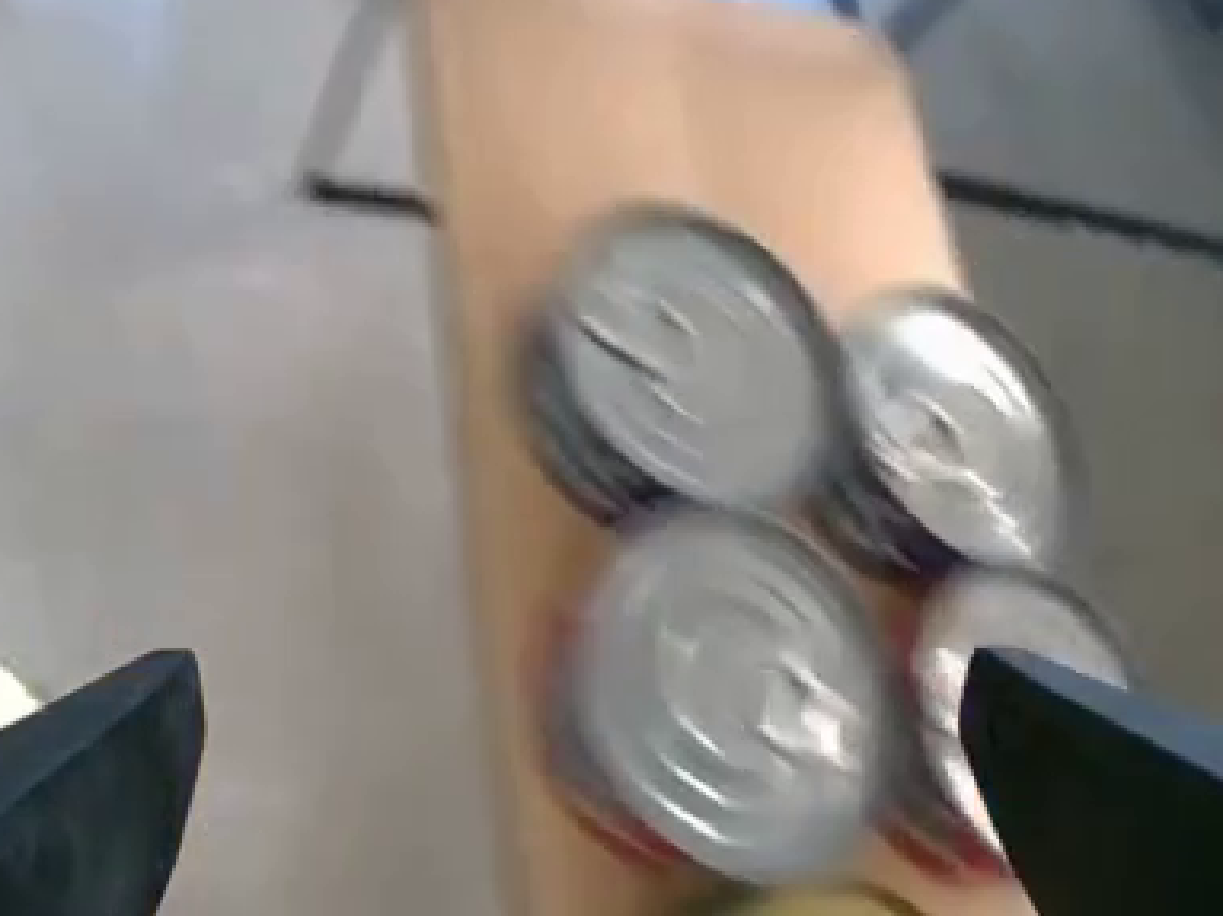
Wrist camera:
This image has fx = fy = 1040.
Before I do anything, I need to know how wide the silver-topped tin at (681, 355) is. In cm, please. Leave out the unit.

8.7

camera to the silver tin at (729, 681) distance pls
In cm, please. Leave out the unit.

23.8

